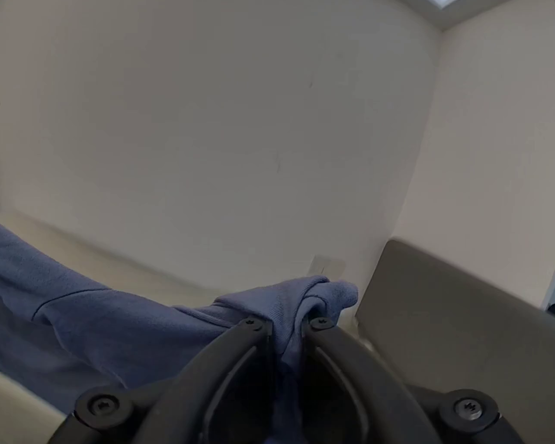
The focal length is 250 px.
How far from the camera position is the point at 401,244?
41.36 inches

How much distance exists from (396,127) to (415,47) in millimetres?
533

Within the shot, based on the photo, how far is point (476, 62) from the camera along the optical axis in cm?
75.1

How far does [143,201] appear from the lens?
3.175ft

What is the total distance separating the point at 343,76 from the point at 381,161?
0.449 m

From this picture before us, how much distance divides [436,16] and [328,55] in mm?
834

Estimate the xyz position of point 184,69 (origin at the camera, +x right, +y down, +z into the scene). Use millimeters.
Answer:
(-408, -641, 871)

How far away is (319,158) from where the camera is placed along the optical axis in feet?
3.447

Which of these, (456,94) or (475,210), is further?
(456,94)

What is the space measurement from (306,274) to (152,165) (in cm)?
85.6

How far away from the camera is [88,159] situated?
88.0 centimetres

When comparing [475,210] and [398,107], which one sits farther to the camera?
[398,107]

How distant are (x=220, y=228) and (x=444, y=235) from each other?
37.47 inches

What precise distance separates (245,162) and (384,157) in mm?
669

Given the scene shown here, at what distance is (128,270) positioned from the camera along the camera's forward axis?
932 millimetres

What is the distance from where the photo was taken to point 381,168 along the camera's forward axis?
1.109 m

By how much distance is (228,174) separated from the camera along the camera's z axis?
100.3cm

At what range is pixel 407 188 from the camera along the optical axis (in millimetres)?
1156

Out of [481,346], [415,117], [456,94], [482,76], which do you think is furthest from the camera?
[415,117]

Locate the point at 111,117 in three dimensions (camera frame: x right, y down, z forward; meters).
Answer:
(-0.740, -0.442, 0.861)

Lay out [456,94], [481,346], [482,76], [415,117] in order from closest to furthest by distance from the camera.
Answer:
1. [481,346]
2. [482,76]
3. [456,94]
4. [415,117]

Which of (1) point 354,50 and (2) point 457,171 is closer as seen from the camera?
(2) point 457,171

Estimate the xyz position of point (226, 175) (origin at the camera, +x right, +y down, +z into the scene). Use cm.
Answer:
(-21.5, -19.1, 100.3)
